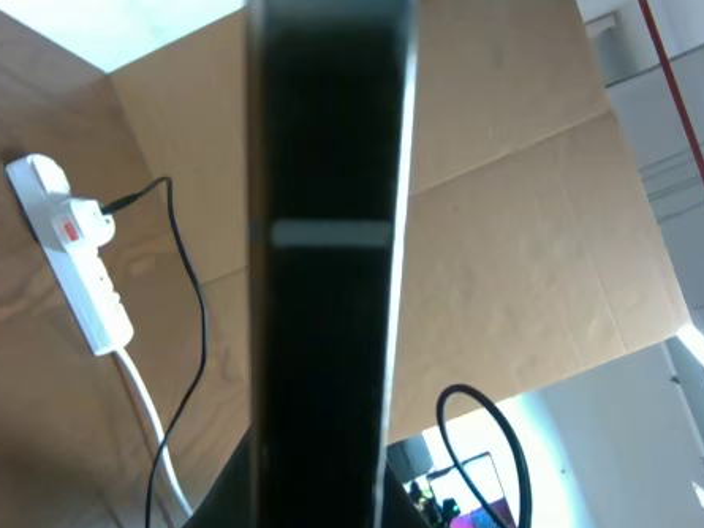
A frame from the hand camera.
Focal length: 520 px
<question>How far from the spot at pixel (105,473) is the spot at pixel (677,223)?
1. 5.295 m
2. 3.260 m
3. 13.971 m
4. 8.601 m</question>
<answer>2</answer>
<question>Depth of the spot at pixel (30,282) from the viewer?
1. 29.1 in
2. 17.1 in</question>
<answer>2</answer>
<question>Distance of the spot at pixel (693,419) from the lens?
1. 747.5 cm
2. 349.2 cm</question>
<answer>2</answer>
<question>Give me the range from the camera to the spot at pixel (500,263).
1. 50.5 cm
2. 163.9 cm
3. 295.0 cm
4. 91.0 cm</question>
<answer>4</answer>
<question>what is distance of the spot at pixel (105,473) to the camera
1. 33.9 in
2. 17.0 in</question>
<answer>2</answer>
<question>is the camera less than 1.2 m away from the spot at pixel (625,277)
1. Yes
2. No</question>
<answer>1</answer>
